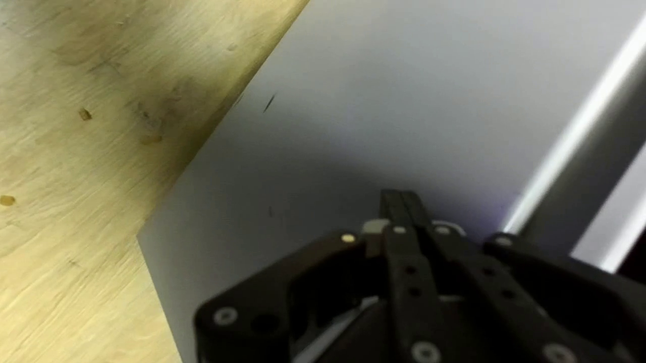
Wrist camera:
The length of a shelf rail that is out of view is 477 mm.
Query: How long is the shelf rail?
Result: The shelf rail is 477 mm long.
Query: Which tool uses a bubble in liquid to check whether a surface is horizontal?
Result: A spirit level
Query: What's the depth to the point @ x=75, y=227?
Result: 358 millimeters
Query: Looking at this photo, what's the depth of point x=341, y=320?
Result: 122 millimeters
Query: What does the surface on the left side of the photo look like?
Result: Light, yellowish wood
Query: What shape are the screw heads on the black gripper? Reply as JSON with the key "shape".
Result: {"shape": "round"}
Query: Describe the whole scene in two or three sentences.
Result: A close-up view shows a smooth grey panel with a few small dark marks, next to a pale wooden surface with scattered specks. A black gripper with visible screws reaches in from the bottom. On the right, a bright edge and a darker strip run diagonally.
